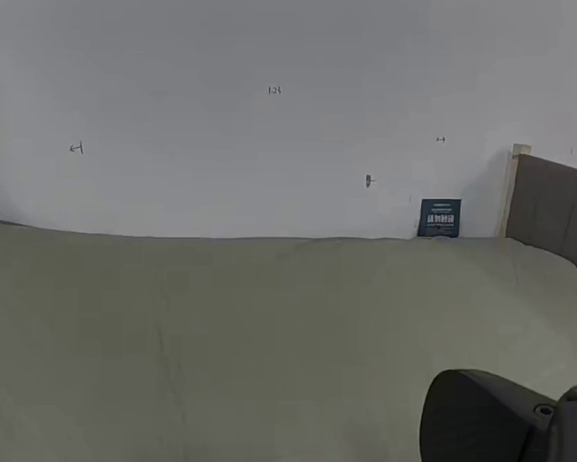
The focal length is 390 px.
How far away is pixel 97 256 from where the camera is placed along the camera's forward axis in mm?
965

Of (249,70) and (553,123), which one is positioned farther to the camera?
(553,123)

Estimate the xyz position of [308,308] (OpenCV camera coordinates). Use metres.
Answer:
(0.046, 0.168, 0.843)

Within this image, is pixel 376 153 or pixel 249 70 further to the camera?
pixel 376 153

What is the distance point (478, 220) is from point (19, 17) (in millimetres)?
1815

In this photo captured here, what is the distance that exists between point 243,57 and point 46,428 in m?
1.08

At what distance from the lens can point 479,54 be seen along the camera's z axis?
1255 millimetres

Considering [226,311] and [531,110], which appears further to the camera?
[531,110]

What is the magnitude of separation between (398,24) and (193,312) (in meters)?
1.09

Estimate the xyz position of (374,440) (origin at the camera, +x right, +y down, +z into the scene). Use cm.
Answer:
(13.1, 29.5, 50.6)

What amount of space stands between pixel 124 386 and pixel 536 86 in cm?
169.2

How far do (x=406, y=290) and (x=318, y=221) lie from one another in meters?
0.46

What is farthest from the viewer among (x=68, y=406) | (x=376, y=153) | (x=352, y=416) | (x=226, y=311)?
(x=376, y=153)

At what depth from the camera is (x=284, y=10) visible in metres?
1.09

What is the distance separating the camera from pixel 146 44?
1048mm

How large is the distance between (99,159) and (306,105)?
0.69 meters

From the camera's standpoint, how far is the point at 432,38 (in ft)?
3.96

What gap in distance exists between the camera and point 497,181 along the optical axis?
142.5 cm

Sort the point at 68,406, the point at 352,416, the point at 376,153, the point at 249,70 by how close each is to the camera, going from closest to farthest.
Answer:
the point at 68,406 < the point at 352,416 < the point at 249,70 < the point at 376,153

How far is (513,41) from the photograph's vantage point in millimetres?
1262

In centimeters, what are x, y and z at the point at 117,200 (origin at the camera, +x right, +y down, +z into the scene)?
(-55.5, -9.5, 118.8)

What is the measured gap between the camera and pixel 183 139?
116.8cm

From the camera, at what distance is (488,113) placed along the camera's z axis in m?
1.33
